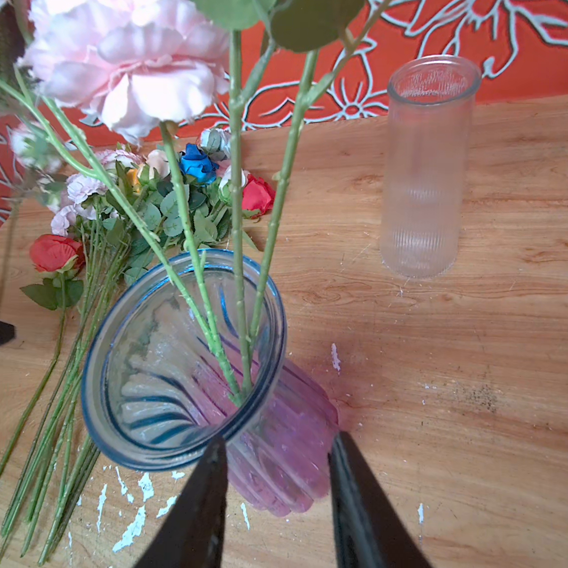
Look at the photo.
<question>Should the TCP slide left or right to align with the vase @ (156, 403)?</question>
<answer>left</answer>
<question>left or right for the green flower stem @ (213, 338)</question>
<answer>left</answer>
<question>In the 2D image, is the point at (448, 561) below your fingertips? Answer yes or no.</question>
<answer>yes</answer>
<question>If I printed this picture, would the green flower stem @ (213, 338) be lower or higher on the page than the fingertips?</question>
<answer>higher</answer>
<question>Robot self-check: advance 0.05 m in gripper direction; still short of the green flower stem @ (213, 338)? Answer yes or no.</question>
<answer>yes</answer>
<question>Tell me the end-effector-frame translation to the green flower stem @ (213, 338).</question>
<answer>0.038 m left; 0.043 m down; 0.096 m forward</answer>
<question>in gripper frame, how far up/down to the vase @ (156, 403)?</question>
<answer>0.055 m down</answer>
